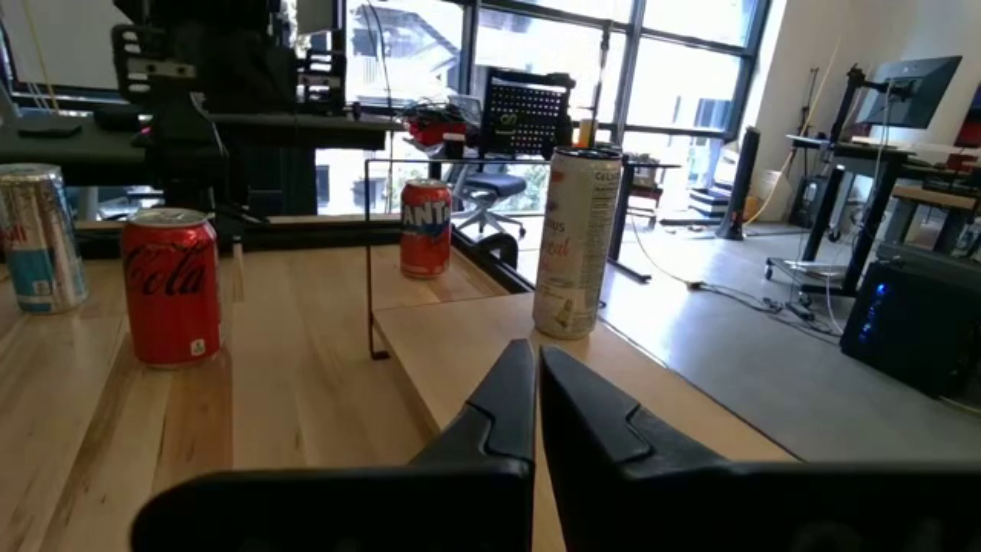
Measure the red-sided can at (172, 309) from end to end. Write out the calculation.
Physical size ≈ 12.7 cm
Endpoints: (166, 209), (176, 366)
Size in the image = sqrt((176 - 166)^2 + (366 - 209)^2) = 157 px
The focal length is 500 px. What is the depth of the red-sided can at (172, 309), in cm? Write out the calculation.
Depth = focal length * physical size / size in the image = 500 * 12.7 / 157 = 40.4 cm
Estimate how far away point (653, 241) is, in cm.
412.9
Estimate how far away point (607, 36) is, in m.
4.09
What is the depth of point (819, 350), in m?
2.53
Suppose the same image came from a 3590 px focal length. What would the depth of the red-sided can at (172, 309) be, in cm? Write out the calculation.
Depth = focal length * physical size / size in the image = 3590 * 12.7 / 157 = 290.4 cm
